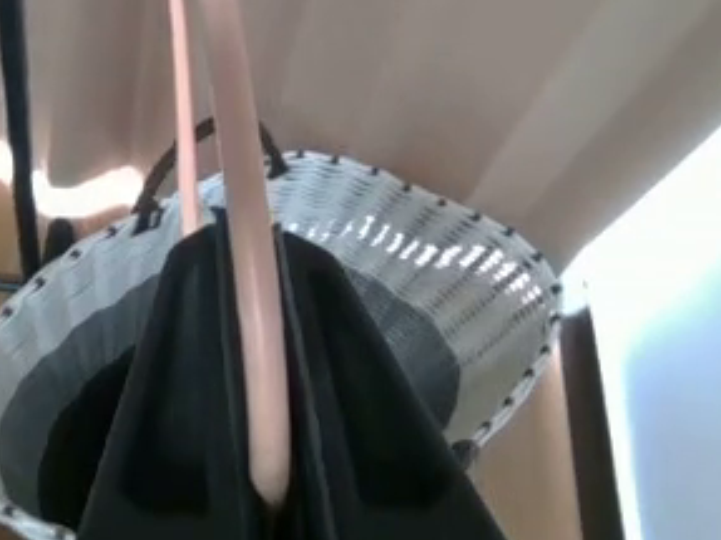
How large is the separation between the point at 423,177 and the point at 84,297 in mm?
574

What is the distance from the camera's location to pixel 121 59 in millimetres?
946

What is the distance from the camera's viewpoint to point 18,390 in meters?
0.68

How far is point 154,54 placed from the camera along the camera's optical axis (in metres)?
0.94

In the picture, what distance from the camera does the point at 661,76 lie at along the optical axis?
0.97 metres

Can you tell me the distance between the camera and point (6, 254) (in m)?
1.03

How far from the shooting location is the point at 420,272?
81.9 centimetres

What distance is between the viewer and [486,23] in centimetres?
93.4

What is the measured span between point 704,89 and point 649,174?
0.433 ft

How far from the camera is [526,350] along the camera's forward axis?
2.481 feet

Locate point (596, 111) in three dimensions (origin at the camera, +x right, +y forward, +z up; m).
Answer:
(0.267, 1.030, 0.184)

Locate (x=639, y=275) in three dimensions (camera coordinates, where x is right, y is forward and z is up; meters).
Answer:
(0.335, 1.098, -0.008)

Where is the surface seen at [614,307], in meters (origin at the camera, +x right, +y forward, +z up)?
(0.315, 1.130, -0.050)

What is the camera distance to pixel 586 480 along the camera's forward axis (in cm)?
107.7

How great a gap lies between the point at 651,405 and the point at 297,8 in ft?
2.01

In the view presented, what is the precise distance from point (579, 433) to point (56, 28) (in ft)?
2.66

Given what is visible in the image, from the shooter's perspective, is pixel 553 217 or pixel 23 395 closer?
pixel 23 395

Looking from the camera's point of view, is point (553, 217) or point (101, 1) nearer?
point (101, 1)

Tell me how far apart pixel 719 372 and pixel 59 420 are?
2.282 ft

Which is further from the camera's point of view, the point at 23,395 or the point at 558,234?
the point at 558,234

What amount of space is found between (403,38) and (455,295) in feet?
1.05
